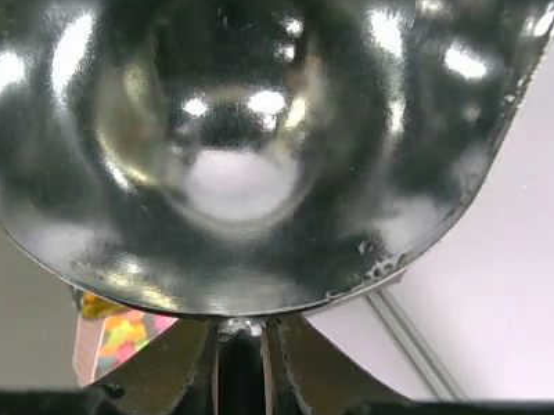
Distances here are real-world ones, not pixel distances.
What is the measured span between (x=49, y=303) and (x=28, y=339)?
5.3 cm

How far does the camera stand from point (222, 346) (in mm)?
99

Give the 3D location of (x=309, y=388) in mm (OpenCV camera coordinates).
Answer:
(4, 25, 75)

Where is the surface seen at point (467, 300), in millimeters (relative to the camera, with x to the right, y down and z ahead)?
(253, 124, 726)

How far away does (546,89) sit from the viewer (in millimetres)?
561

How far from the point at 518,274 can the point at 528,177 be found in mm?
119

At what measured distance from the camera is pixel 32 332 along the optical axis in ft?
1.522

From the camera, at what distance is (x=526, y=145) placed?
596 mm

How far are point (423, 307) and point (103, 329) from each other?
52.0 cm

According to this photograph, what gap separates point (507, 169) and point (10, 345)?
1.791 ft

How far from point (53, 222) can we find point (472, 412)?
7.2 centimetres

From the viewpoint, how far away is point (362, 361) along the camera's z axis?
0.785m

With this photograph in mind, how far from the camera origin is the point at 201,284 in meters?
0.092

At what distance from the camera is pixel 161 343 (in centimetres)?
9.4

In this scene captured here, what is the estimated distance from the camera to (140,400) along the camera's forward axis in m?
0.068

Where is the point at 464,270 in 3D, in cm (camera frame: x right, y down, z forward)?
(24.5, 8.2, 71.6)

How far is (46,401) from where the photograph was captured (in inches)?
1.30
